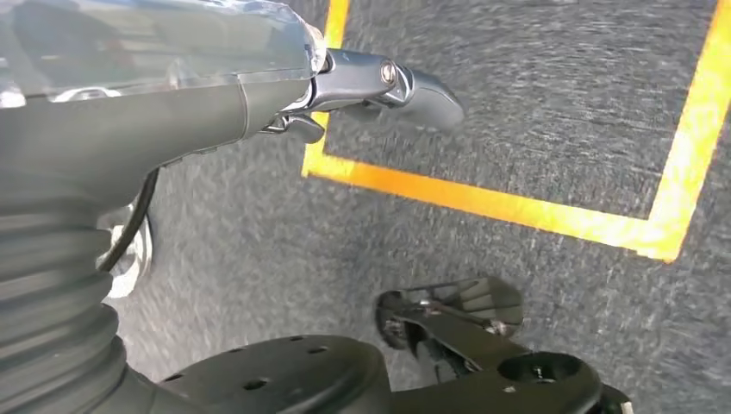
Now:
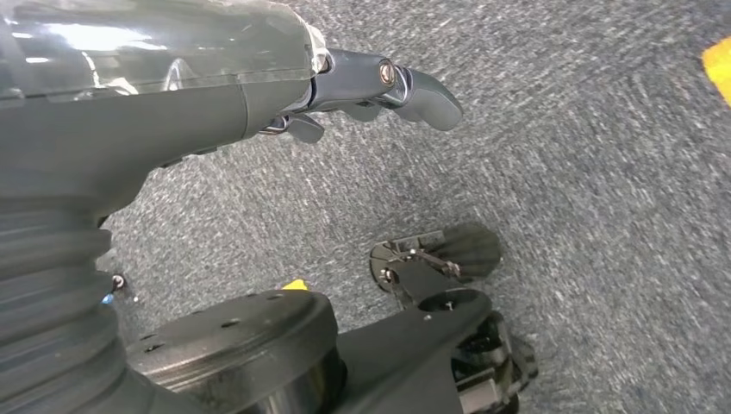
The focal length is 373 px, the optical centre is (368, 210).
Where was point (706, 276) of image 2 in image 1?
out of view
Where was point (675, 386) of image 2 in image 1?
out of view
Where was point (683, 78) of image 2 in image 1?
out of view
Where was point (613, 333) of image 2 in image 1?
out of view
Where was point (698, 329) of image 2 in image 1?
out of view
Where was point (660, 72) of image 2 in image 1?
out of view
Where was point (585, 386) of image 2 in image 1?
out of view
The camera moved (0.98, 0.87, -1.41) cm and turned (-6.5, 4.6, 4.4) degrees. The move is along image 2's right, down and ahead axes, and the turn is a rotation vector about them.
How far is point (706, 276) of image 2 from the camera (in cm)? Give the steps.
In image 1: out of view, so can't triangulate
Estimated depth ≈ 35.8 cm
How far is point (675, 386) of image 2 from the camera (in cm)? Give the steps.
In image 1: out of view, so can't triangulate
Estimated depth ≈ 38.6 cm
